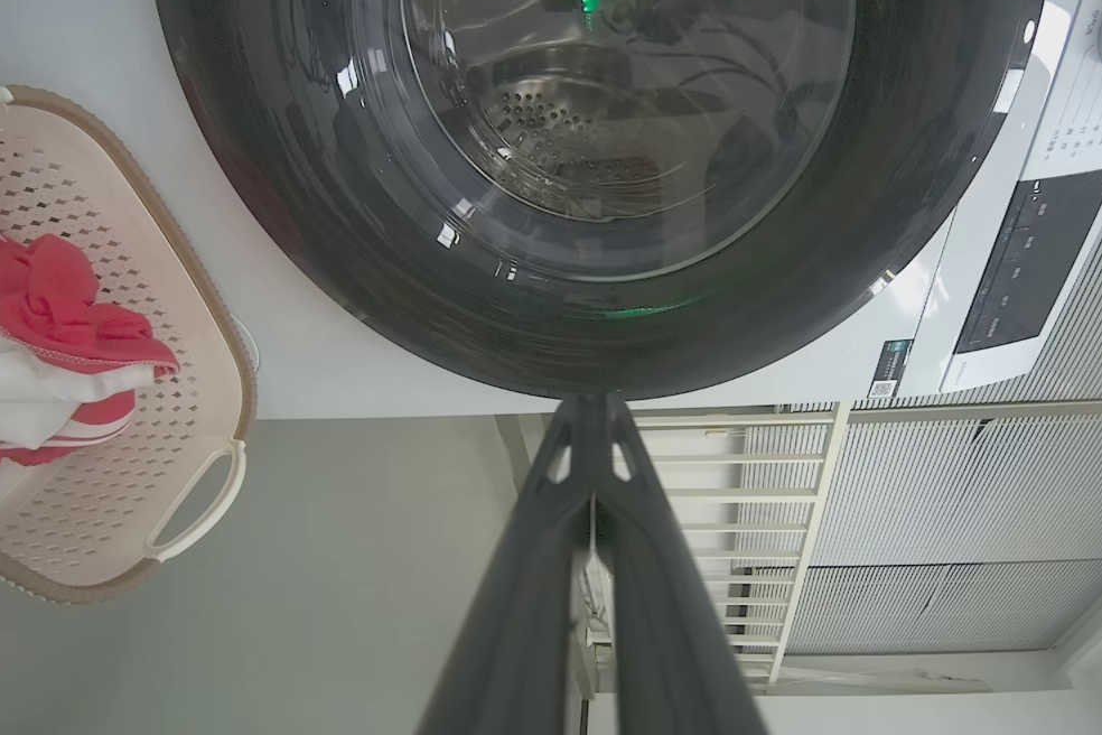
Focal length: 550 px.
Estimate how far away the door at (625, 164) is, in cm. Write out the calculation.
True span ≈ 48.2 cm
Endpoints: (221, 164), (979, 164)
Span in the image = 979 − 221 = 758 px
Distance = focal length × true span / span in the image = 550 × 48.2 / 758 = 35.0 cm
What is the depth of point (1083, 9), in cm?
30.6
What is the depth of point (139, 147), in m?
0.383
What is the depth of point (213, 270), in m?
0.444
